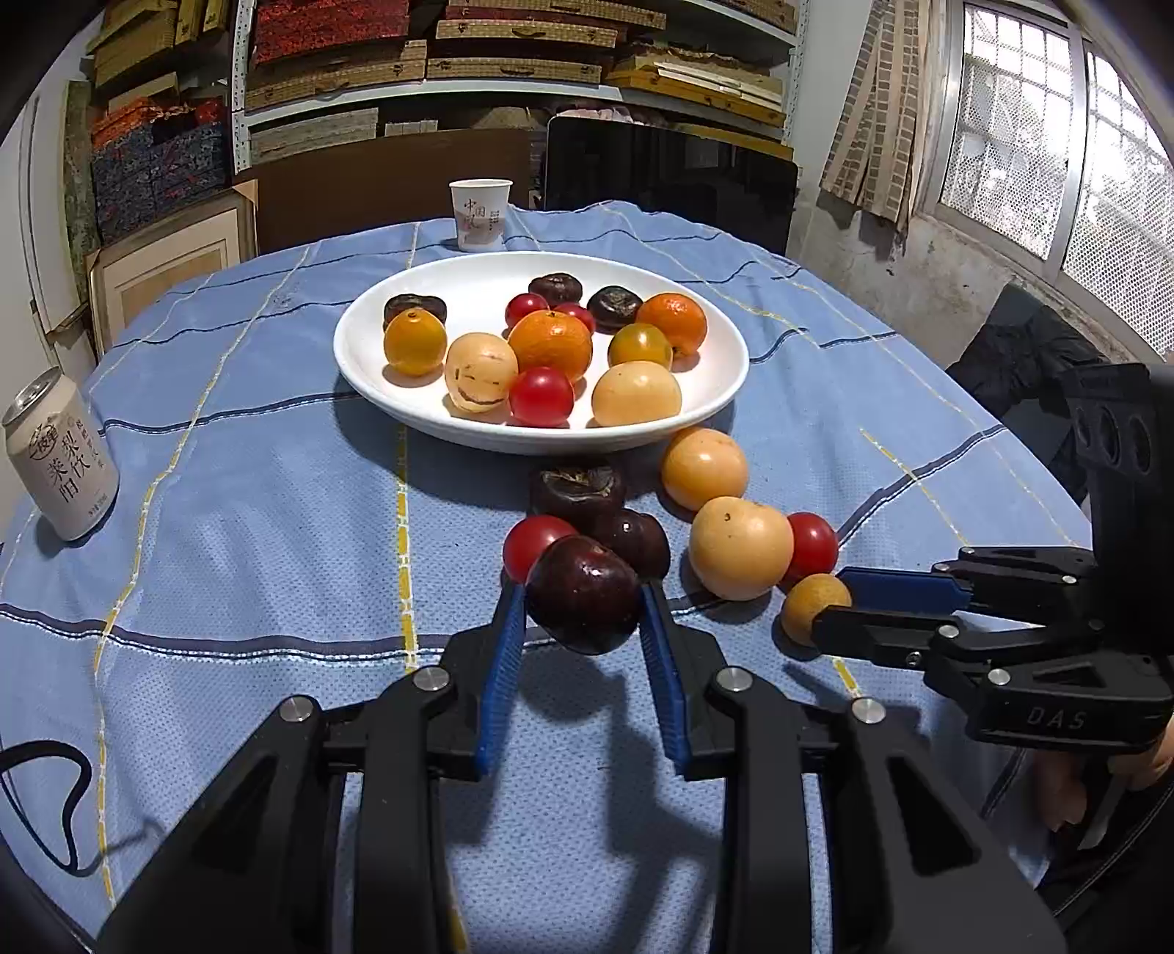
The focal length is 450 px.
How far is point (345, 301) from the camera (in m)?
0.35
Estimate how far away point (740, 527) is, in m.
0.15
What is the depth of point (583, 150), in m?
1.05
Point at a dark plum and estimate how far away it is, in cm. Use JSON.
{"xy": [584, 602], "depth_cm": 10.7}
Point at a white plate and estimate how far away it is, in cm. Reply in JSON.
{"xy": [353, 353], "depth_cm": 22.0}
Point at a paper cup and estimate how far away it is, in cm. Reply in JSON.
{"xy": [479, 213], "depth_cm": 43.0}
